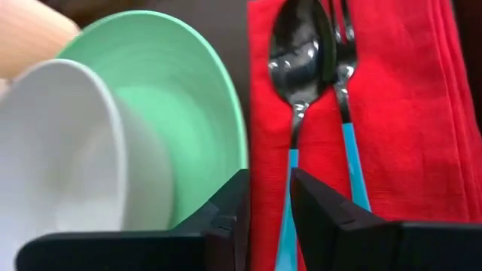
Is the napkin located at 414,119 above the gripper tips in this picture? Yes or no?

Yes

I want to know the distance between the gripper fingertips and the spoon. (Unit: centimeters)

9.1

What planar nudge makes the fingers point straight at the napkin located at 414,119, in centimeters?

7.6 right, then 2.0 up

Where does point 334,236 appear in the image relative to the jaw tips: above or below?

Below

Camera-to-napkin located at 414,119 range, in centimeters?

12.3

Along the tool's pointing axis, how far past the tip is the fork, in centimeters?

5.6

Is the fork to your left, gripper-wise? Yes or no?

No

